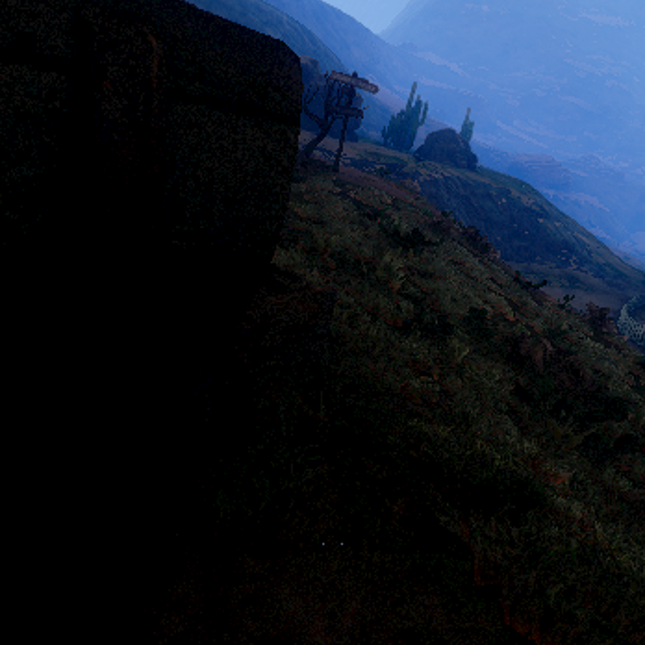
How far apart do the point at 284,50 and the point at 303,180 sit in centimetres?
1495

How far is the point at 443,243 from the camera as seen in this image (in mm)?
13291

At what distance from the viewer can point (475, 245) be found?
1629cm

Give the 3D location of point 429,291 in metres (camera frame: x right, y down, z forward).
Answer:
(1.65, -0.47, 8.92)

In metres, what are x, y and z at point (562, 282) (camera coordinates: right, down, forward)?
(16.75, -2.80, 39.93)

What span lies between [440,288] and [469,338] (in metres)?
2.09

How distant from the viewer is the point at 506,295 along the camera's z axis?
465 inches

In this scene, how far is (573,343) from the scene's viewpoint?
1021 centimetres

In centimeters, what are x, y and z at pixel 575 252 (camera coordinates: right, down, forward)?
(2011, -554, 4540)

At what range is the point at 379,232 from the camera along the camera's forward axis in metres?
11.3

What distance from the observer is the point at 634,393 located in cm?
882

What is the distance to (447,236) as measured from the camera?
1457 centimetres

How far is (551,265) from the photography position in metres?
43.2

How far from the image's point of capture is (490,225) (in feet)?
144
